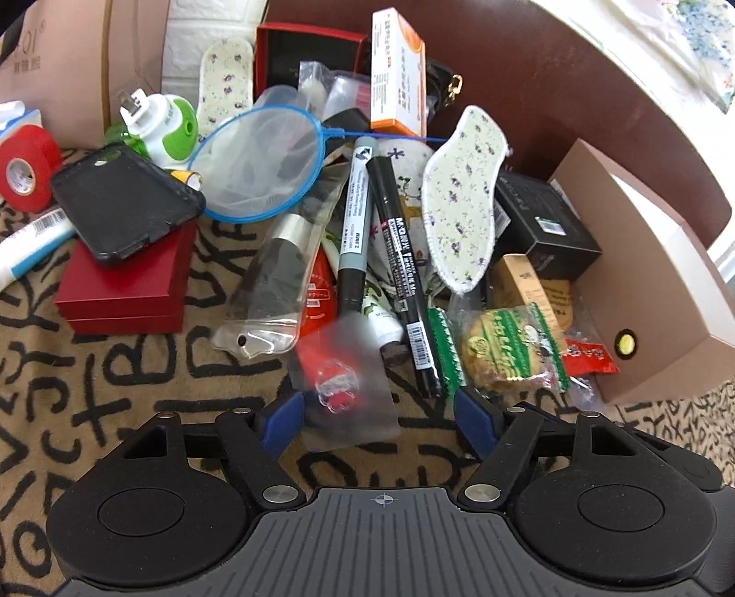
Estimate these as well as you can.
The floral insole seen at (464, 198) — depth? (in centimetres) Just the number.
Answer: 23.3
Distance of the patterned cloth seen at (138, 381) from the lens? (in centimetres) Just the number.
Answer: 13.7
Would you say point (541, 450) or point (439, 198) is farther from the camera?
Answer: point (439, 198)
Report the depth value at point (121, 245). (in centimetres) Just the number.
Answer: 12.4
